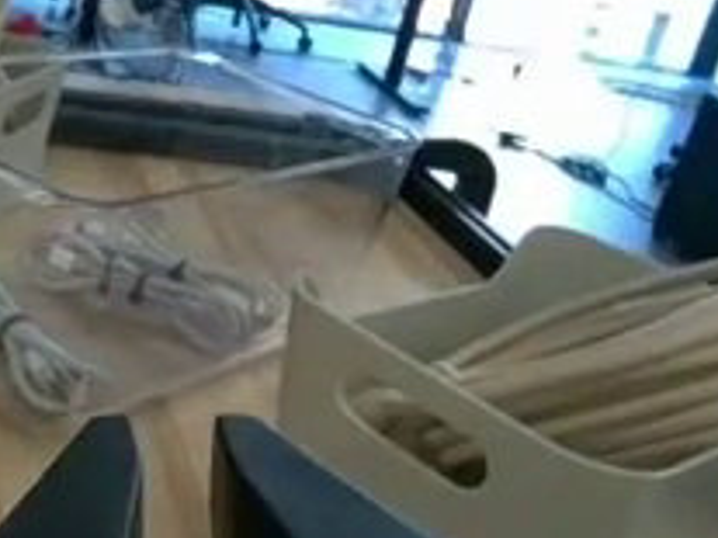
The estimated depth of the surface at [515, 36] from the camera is 495.4 centimetres.
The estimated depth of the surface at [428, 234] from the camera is 72.5 centimetres.
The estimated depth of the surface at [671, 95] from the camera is 482.6 centimetres.
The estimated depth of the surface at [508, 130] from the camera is 443.8 centimetres.
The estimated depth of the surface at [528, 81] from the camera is 495.9 centimetres.
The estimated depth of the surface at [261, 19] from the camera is 462.0 centimetres.
